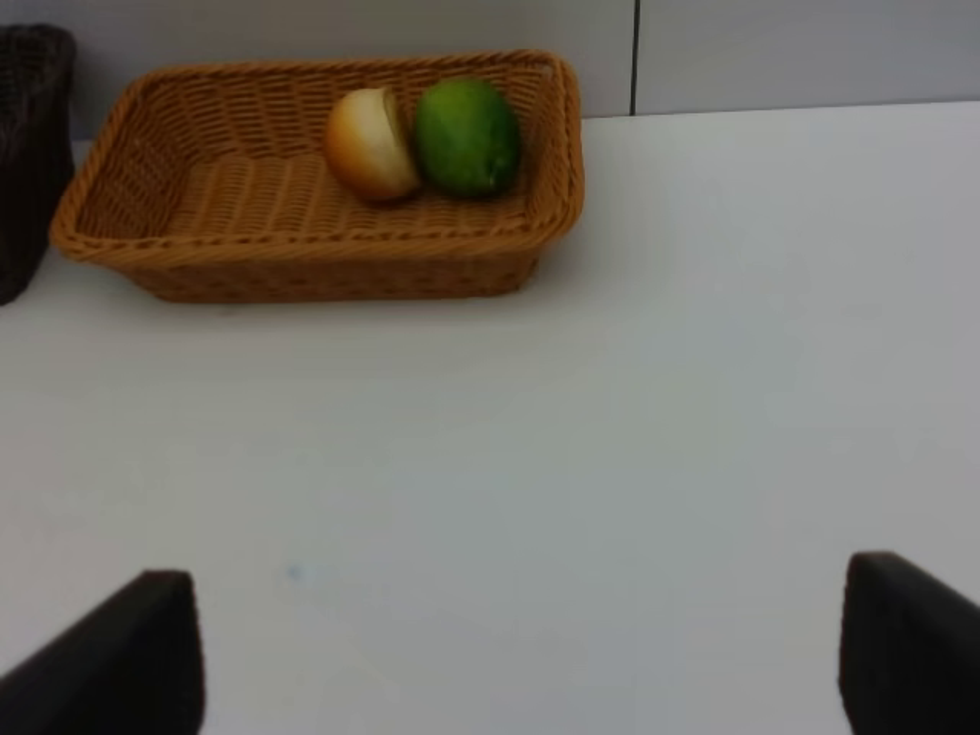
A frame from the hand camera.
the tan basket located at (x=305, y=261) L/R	Left.
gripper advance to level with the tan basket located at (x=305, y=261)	35.1 cm.
